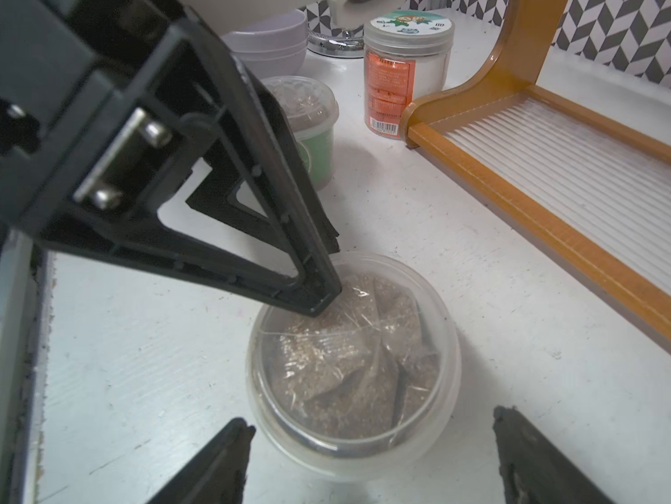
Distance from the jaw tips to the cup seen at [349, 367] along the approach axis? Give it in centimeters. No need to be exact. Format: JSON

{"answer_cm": 2}

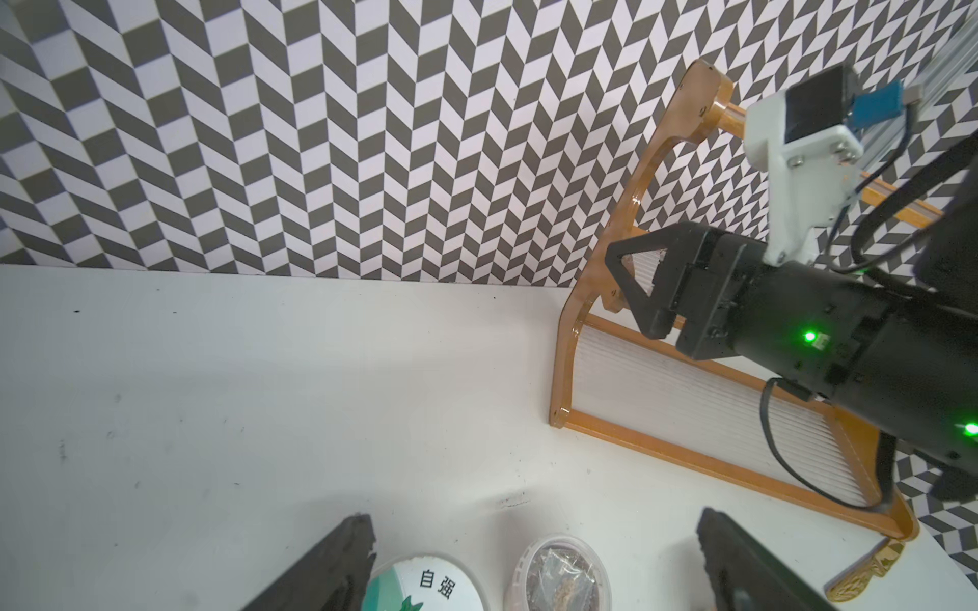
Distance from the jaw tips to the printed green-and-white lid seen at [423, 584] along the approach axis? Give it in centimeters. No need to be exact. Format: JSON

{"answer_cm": 5}

